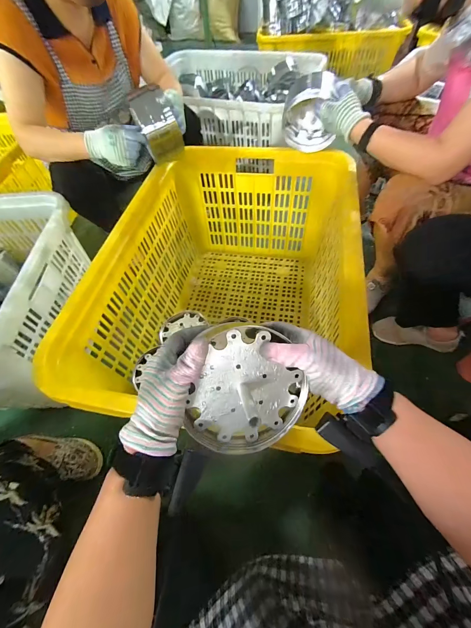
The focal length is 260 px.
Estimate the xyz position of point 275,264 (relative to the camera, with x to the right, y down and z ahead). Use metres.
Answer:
(0.167, -0.208, 1.094)

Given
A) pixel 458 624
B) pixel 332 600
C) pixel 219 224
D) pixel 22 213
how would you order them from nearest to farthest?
pixel 458 624 < pixel 332 600 < pixel 22 213 < pixel 219 224

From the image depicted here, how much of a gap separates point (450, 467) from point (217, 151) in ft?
3.030

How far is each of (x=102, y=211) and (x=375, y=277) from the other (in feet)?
3.256

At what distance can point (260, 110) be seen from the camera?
1019mm

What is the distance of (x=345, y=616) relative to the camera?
33.6cm

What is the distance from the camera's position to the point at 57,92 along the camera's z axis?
0.753 m

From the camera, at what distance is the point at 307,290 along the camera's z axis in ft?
3.289

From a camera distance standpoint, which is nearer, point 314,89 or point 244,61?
point 314,89

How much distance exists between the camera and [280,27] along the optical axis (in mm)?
1504

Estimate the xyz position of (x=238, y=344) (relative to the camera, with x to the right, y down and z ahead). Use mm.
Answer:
(4, 36, 307)

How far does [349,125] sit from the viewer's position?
62.4 centimetres

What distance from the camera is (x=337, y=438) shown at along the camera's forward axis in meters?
0.312

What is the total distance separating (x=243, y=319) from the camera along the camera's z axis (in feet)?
2.812

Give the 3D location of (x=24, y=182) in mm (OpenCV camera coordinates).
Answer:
(-843, -523, 1043)

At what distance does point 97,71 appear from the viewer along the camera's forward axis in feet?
2.572

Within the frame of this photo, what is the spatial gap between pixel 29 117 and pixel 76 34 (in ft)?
0.853

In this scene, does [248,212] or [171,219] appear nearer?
[171,219]

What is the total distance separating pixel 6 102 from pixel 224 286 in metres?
0.795

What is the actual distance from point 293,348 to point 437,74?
1008 mm

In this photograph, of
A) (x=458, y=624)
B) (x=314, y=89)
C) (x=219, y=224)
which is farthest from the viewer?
(x=219, y=224)

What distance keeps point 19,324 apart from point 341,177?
0.933 meters

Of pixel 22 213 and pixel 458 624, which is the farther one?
pixel 22 213
